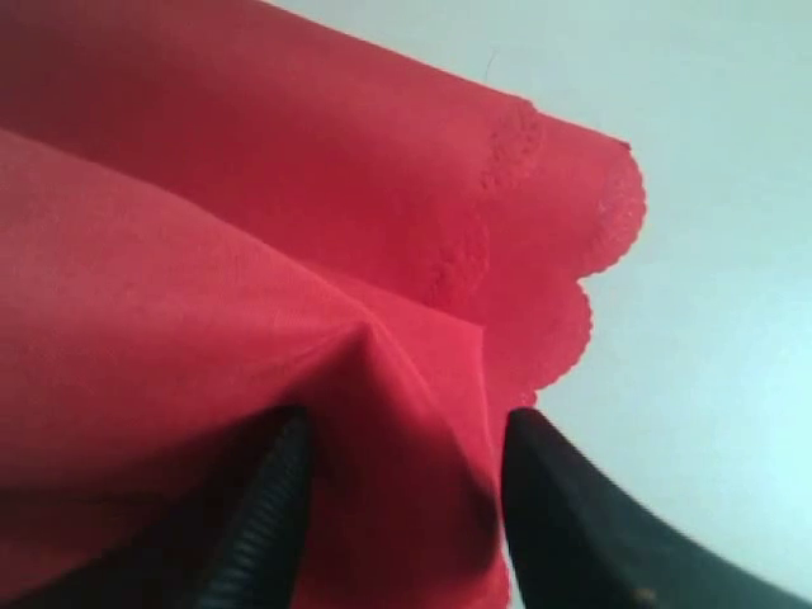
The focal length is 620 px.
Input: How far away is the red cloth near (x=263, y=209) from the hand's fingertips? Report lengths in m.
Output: approx. 0.059 m
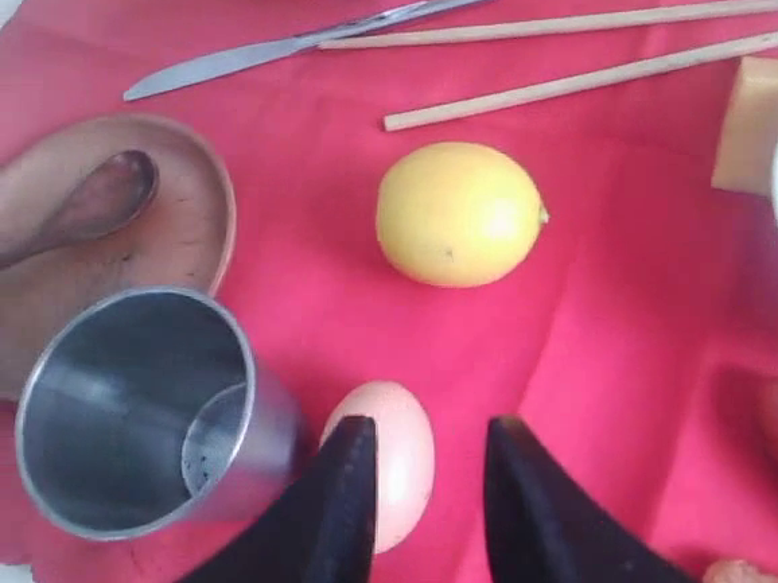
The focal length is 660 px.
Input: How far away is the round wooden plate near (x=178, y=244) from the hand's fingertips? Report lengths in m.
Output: approx. 0.232 m
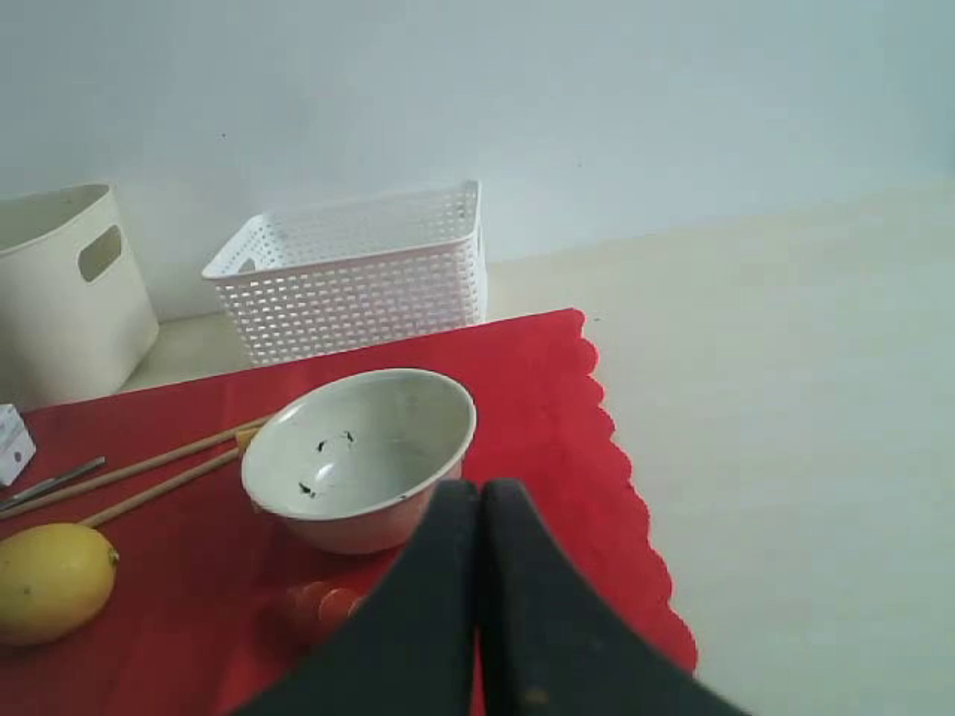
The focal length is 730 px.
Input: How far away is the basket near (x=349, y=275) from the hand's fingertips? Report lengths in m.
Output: approx. 0.441 m
